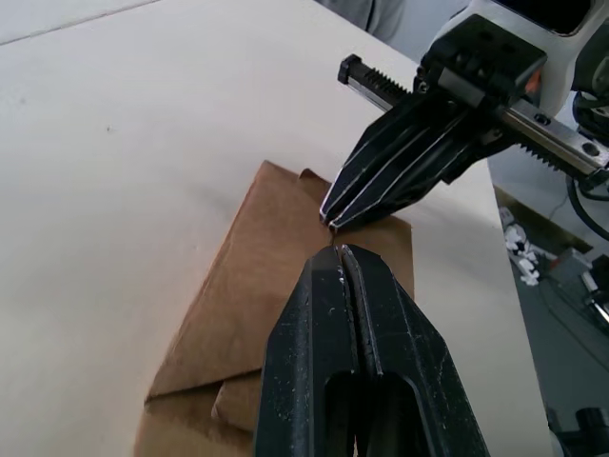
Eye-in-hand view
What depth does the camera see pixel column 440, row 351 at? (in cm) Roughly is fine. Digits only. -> 6
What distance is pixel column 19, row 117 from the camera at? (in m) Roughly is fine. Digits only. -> 0.17
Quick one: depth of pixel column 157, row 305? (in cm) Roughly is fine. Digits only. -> 14
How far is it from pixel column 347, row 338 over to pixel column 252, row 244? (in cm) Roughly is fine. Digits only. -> 6
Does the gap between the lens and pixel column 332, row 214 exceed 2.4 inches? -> yes
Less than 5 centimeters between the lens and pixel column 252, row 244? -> no
